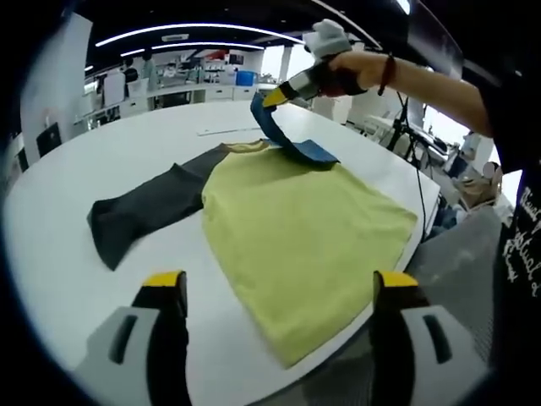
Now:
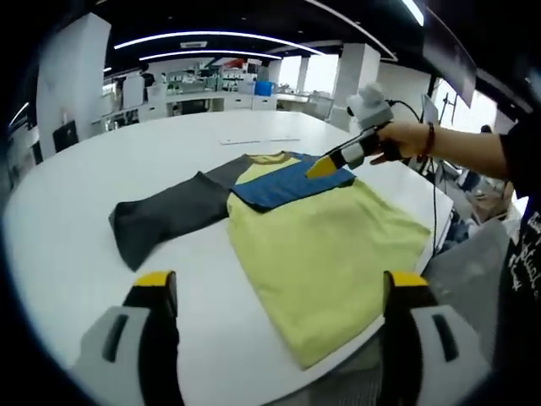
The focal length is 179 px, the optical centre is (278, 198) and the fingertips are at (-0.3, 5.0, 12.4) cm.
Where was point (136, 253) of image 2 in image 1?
[113, 252]
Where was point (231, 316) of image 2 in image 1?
[208, 312]
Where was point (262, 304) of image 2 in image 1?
[239, 299]
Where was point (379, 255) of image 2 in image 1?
[364, 244]
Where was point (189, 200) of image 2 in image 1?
[164, 194]
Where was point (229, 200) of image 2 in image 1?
[204, 191]
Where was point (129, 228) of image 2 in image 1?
[107, 227]
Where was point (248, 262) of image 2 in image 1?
[224, 254]
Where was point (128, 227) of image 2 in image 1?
[105, 225]
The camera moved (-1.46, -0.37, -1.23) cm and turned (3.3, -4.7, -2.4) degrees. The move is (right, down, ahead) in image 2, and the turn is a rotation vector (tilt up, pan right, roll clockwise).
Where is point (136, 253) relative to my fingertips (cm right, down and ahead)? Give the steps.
Match in image 1: (113, 252)
Lens distortion: too large to triangulate
Depth by eye ≈ 18.1 cm
Right of the camera ≈ -19.7 cm
Down from the camera ≈ 7.6 cm
From the fingertips = (right, down, depth) - fingertips = (-19.7, 7.6, 18.1) - (-0.3, 5.0, 12.4) = (-19.4, 2.6, 5.7) cm
Would the fingertips close on that exact spot? no
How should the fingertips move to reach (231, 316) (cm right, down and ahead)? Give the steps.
Match in image 1: (208, 312)
Lens distortion: too large to triangulate
Depth by eye ≈ 15.4 cm
Right of the camera ≈ -5.0 cm
Down from the camera ≈ 12.4 cm
From the fingertips = (right, down, depth) - fingertips = (-5.0, 12.4, 15.4) - (-0.3, 5.0, 12.4) = (-4.7, 7.4, 3.0) cm
Would the fingertips close on that exact spot? no
